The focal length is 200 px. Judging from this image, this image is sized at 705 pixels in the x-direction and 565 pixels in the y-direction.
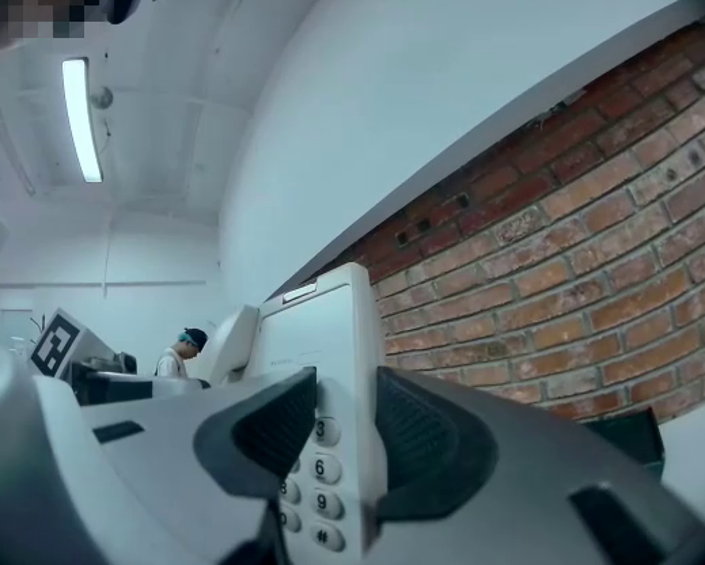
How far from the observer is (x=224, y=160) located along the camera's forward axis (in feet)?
6.018

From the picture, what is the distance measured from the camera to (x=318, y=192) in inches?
26.11

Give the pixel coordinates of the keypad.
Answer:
(323, 476)

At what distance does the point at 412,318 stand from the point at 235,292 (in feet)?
5.366

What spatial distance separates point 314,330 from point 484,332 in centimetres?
46.2

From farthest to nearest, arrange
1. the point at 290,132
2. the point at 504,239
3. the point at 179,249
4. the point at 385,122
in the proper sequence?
the point at 179,249 → the point at 290,132 → the point at 385,122 → the point at 504,239

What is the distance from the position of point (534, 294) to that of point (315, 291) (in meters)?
0.460

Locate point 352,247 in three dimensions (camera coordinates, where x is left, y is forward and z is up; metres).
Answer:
(0.000, 0.760, 0.130)

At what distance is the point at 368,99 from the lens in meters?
0.466

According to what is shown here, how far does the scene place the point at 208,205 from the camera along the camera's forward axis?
2.379 metres

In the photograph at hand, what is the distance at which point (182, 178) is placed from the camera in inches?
72.62

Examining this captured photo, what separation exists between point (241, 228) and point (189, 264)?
4.629 feet

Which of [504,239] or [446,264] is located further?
[446,264]

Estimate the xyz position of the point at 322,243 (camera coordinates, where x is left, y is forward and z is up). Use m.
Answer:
(0.098, 0.657, 0.126)

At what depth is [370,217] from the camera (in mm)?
543

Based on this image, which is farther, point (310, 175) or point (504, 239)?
point (310, 175)

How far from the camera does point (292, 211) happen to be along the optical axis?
0.812 m

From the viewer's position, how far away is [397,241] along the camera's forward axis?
61.2 cm
